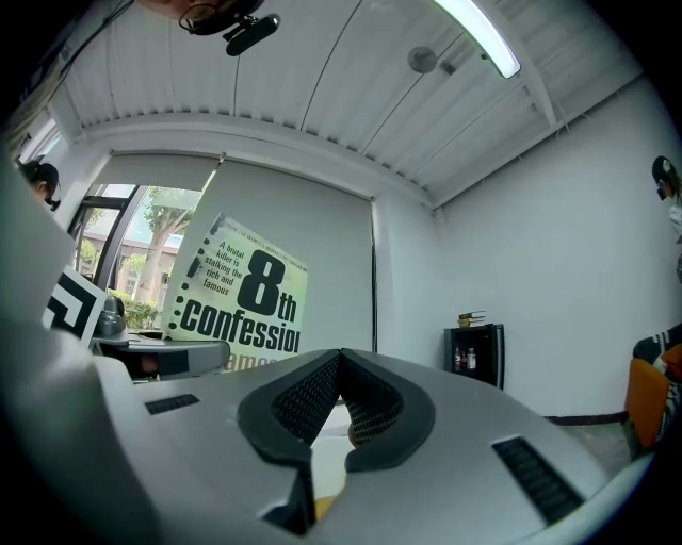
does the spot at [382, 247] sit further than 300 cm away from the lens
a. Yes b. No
b.
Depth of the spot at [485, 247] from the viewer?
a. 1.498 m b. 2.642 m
a.
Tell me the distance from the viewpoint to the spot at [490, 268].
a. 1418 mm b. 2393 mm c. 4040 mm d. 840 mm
a.
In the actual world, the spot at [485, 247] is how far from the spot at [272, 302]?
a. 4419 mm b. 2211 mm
b.
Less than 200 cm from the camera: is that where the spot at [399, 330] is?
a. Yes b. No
a.
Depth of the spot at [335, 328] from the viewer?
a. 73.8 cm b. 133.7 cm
b.
